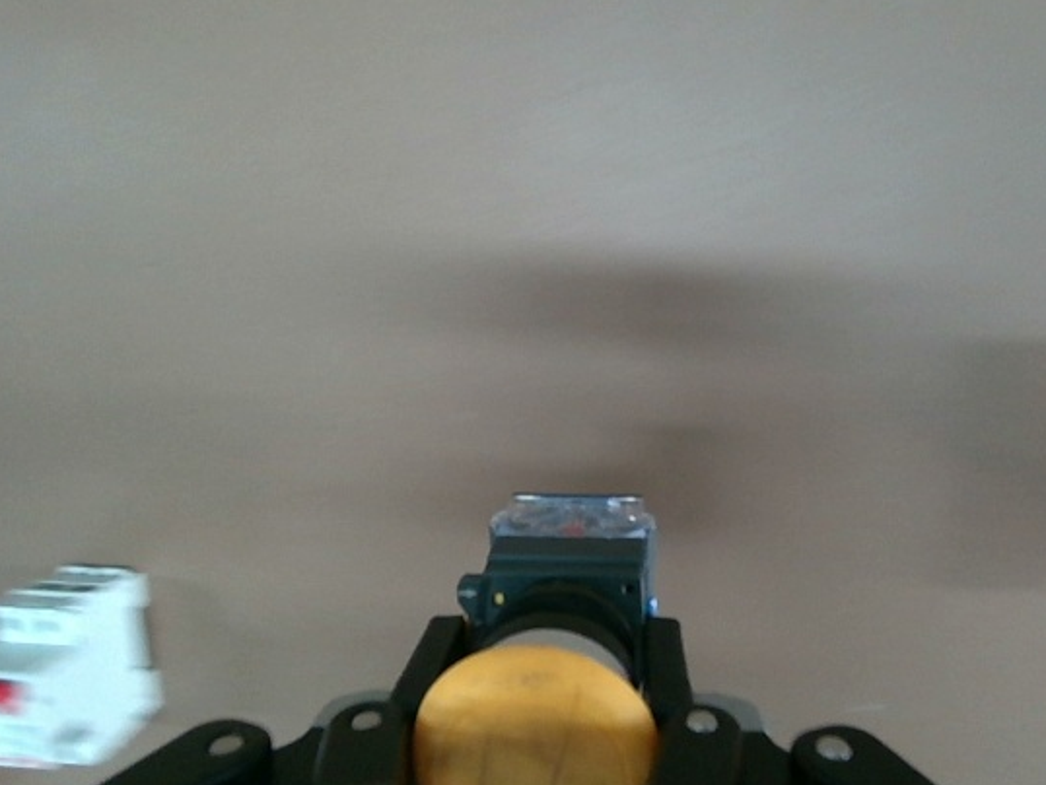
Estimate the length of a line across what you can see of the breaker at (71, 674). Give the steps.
True size: about 8.6 cm
Opposite edges: (71, 566), (71, 764)
Size in the image = 764 - 566 = 198 px
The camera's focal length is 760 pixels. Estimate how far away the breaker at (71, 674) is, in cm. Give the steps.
Depth = focal length * true size / size in the image = 760 * 8.6 / 198 = 33.0 cm
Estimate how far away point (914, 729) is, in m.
0.345
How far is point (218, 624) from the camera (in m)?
0.357
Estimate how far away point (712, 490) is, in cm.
32.5
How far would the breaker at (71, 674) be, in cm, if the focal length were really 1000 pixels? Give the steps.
Depth = focal length * true size / size in the image = 1000 * 8.6 / 198 = 43.4 cm
